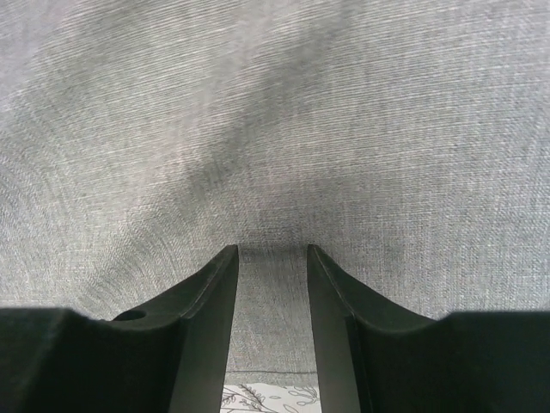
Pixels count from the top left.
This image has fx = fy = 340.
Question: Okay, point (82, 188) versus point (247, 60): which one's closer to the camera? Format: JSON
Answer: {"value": "point (247, 60)"}

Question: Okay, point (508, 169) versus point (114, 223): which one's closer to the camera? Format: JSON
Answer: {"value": "point (508, 169)"}

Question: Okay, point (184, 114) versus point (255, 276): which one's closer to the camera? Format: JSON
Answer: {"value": "point (184, 114)"}

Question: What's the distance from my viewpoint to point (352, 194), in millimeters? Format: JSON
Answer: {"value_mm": 138}

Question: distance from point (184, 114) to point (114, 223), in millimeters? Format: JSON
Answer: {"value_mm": 66}

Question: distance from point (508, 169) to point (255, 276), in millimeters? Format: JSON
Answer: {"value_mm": 113}

